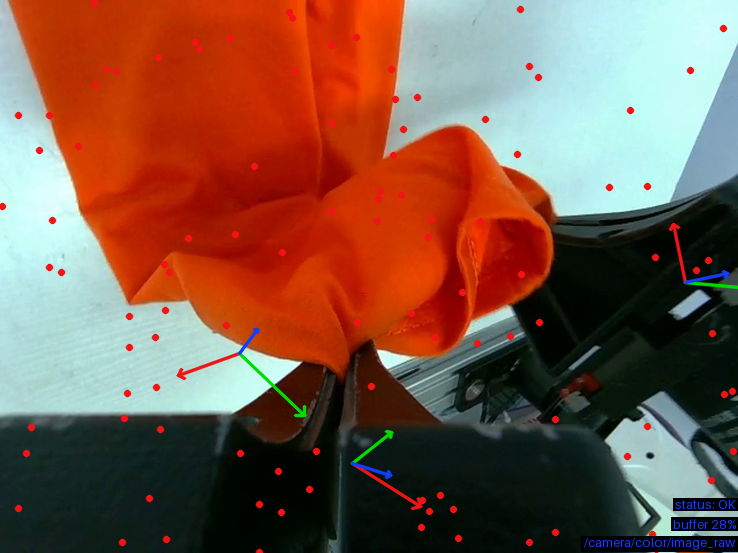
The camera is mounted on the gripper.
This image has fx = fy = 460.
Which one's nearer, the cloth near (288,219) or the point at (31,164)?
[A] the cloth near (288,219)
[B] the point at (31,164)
B
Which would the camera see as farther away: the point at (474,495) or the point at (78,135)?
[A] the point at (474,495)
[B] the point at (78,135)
B
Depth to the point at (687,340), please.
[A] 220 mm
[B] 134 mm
B
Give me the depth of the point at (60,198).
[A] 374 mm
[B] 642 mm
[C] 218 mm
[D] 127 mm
C
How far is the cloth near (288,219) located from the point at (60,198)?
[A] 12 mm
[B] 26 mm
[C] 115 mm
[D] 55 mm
C
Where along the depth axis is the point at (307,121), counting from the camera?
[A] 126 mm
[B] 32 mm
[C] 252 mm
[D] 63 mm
C
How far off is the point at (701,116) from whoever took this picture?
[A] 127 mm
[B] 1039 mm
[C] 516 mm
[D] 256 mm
C
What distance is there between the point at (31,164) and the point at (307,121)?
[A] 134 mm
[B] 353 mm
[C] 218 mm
A
